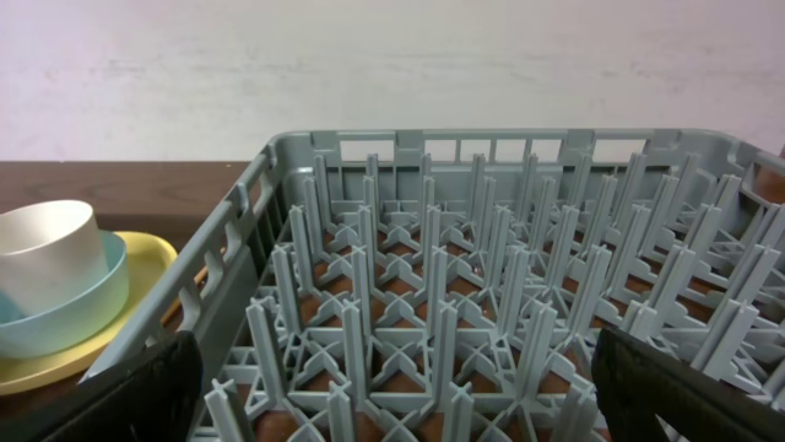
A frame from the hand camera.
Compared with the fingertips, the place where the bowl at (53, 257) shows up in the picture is higher.
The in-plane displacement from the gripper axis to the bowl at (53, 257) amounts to 24cm left and 7cm down.
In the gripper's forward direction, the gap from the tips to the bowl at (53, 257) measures 17cm.
